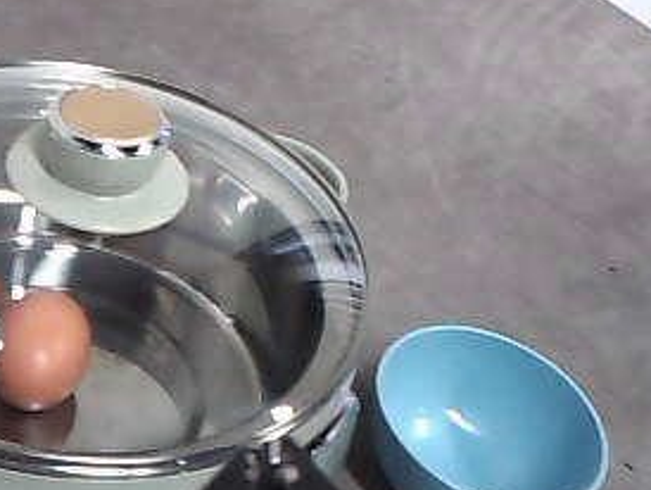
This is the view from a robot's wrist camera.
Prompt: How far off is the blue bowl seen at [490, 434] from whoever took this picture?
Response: About 56.9 centimetres

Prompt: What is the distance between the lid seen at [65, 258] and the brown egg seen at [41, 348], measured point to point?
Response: About 7.2 centimetres

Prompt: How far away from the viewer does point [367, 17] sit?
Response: About 97.0 centimetres

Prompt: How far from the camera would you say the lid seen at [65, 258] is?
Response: About 52.5 centimetres

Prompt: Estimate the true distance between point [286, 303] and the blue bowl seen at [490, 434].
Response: About 14.2 centimetres

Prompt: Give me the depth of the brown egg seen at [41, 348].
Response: About 46.5 centimetres

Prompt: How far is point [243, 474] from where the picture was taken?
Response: About 11.7 centimetres

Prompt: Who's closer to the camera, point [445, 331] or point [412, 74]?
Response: Point [445, 331]

